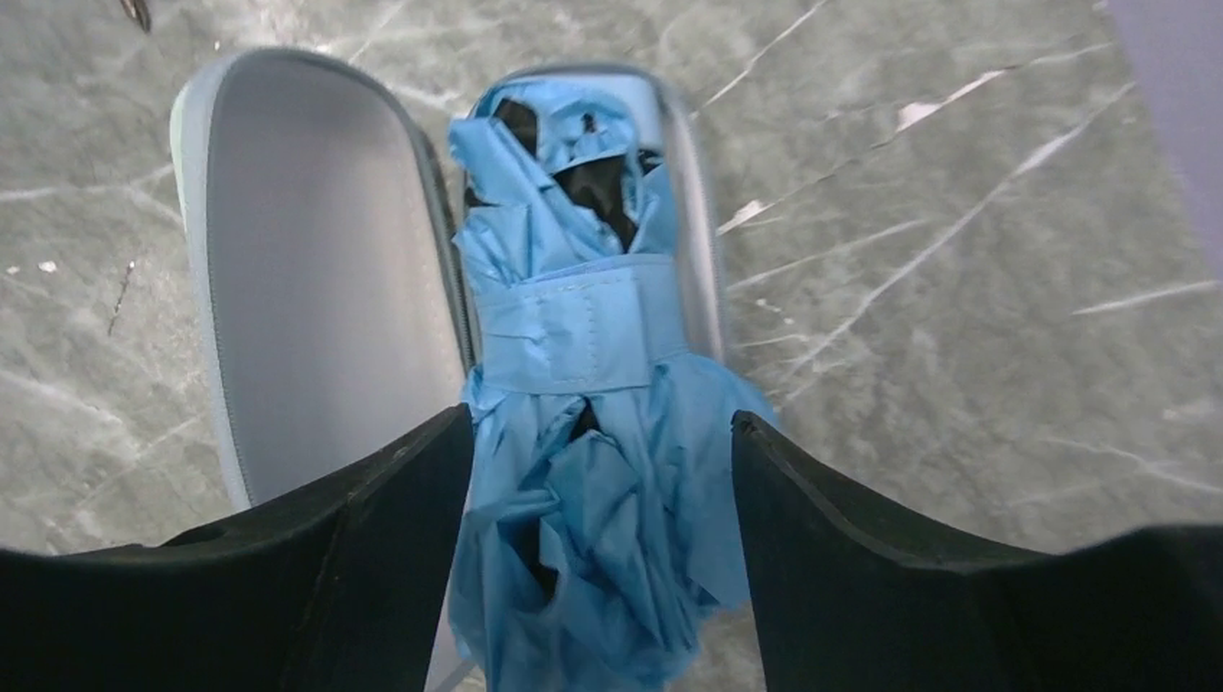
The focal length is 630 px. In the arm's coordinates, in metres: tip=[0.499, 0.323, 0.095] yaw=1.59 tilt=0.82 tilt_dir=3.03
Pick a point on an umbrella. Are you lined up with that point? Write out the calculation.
Umbrella: at (577, 339)
Going straight down, the gripper lands at: (594, 413)
Gap right in the image ≈ -0.004 m
Gap up in the image ≈ 0.018 m
Image right, in the arm's axes = (cos(yaw), sin(yaw)) = (cos(1.59), sin(1.59)) = (-0.019, 1.000)
Image up, in the arm's axes = (-sin(yaw), cos(yaw)) = (-1.000, -0.019)
Move = gap right · image right + gap up · image up = -0.004 · (-0.019, 1.000) + 0.018 · (-1.000, -0.019) = (-0.018, -0.004) m
Target = tip + move = (0.499, 0.323) + (-0.018, -0.004) = (0.481, 0.319) m
Length of the move = √((-0.018)² + (-0.004)²) = 0.018 m
Lined up (within 0.02 m)? 0.018 < 0.02, so yes
